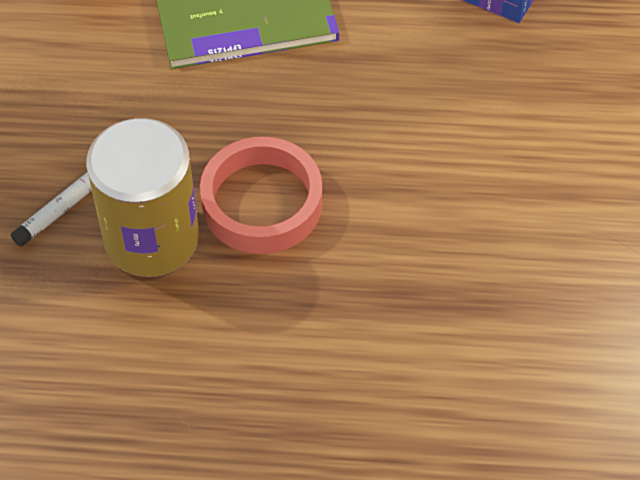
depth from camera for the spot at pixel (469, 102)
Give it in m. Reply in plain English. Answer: I'd say 1.29 meters.
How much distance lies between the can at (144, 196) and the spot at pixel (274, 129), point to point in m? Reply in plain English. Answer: Estimated: 0.20 meters.
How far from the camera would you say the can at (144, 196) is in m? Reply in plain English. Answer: The can at (144, 196) sits about 1.11 meters away.
